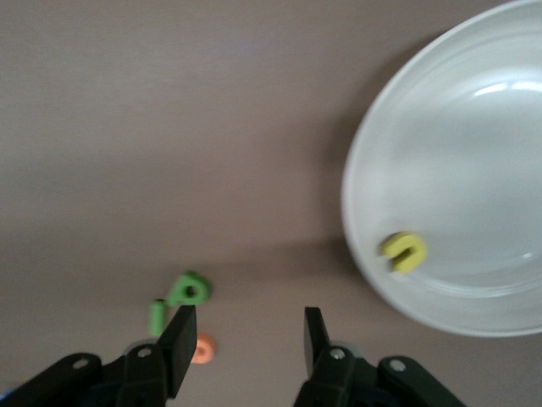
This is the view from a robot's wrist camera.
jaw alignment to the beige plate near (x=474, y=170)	Right 13.8 cm, up 7.6 cm
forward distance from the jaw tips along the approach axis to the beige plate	4.9 cm
